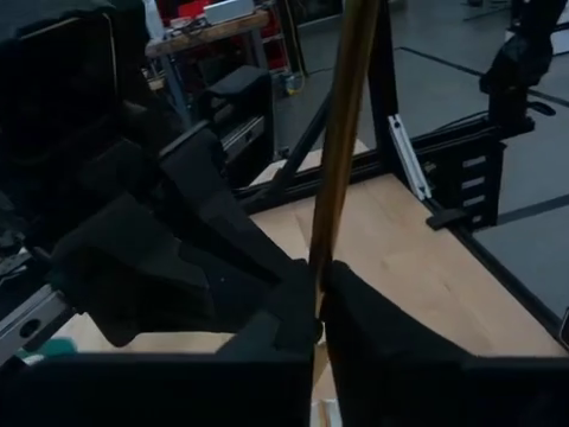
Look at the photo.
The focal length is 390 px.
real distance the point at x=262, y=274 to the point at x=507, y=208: 2.035 m
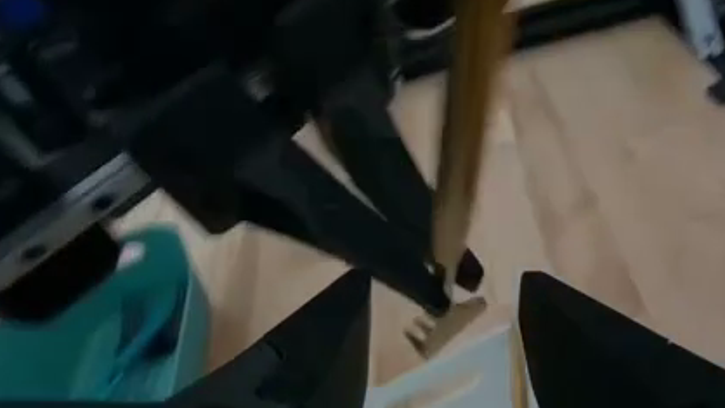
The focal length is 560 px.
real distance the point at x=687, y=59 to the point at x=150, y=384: 0.580 m
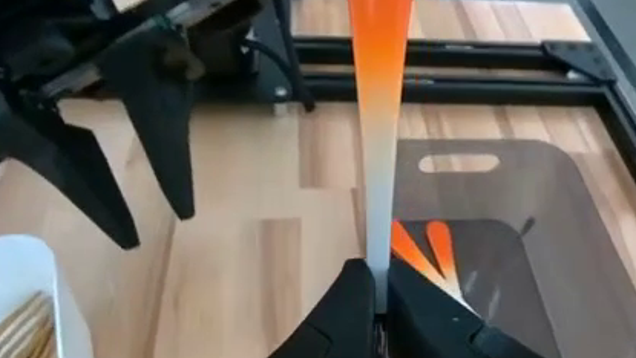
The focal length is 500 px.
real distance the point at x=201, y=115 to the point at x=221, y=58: 0.052 m
